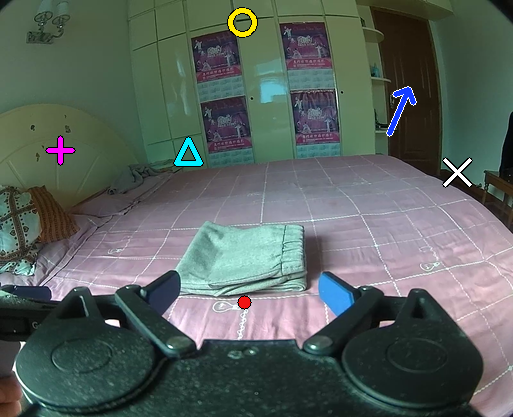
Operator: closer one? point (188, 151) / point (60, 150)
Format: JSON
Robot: {"answer": "point (60, 150)"}
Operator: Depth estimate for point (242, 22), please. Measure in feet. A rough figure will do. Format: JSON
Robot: {"answer_ft": 5}
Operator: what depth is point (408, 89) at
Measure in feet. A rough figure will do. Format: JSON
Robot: {"answer_ft": 6}
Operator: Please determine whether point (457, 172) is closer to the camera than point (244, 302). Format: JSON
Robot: {"answer": false}
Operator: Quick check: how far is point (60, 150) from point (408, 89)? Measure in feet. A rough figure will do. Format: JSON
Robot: {"answer_ft": 10}
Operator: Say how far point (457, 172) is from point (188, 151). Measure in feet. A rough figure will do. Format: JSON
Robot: {"answer_ft": 10}
